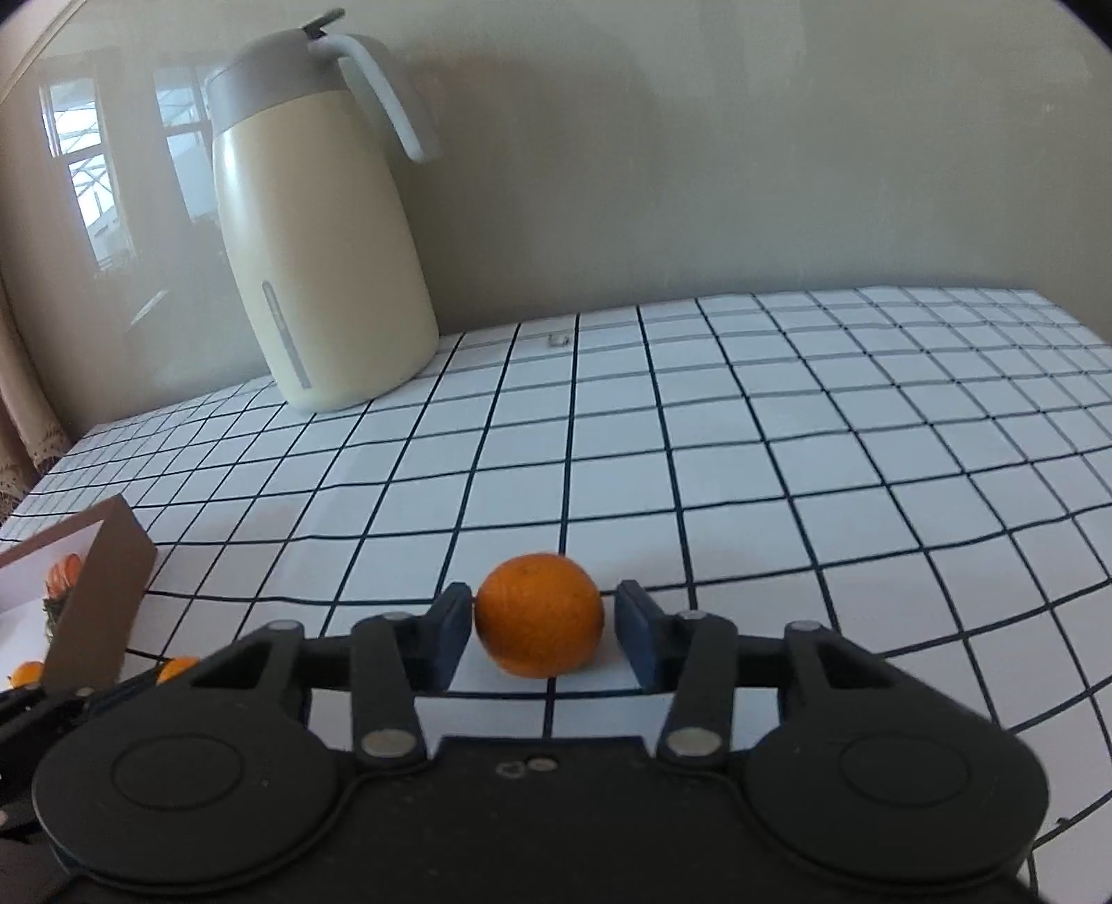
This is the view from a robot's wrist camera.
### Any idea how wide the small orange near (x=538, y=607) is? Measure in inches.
1.3

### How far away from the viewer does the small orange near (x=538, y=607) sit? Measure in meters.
0.127

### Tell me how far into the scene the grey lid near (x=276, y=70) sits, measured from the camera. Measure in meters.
0.215

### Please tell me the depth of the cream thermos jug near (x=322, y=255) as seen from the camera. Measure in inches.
11.1

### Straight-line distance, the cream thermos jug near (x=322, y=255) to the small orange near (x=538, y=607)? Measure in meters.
0.268

